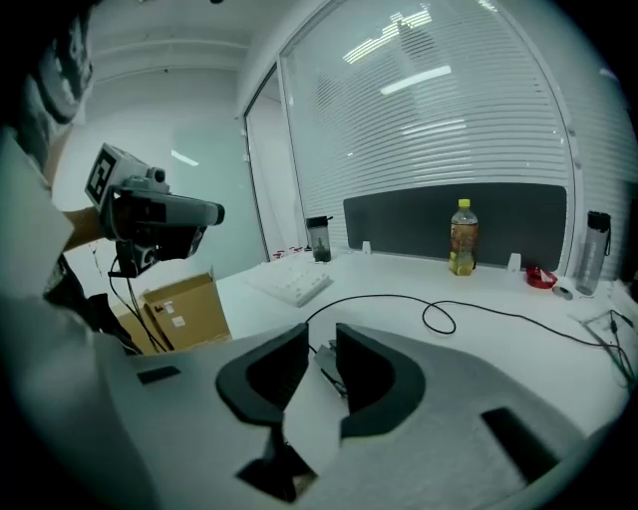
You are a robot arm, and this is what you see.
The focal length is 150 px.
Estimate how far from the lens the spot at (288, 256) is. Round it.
It's roughly 82 cm from the lens.
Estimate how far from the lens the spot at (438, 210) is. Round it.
It's roughly 40 cm from the lens.
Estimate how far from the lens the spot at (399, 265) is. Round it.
It's roughly 48 cm from the lens.
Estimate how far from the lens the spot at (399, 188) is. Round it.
It's roughly 51 cm from the lens.
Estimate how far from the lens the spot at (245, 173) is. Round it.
It's roughly 157 cm from the lens.
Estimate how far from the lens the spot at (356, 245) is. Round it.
It's roughly 69 cm from the lens.
